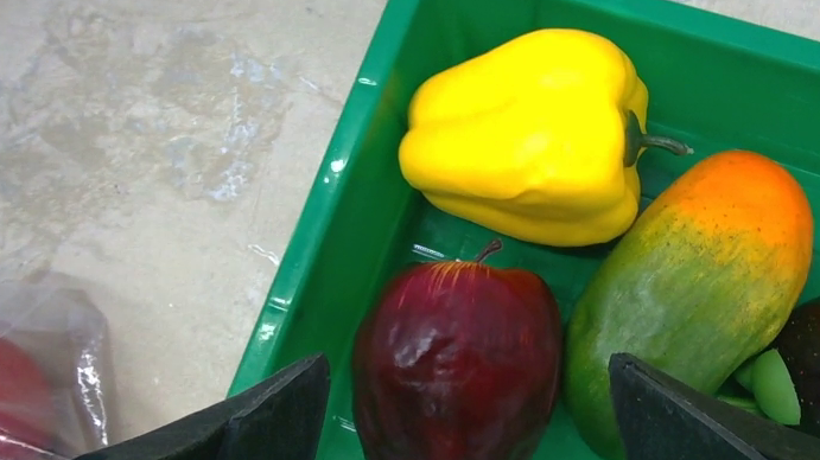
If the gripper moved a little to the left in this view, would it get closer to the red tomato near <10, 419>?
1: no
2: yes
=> 2
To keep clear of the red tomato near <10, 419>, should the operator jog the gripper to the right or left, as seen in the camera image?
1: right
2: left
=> 1
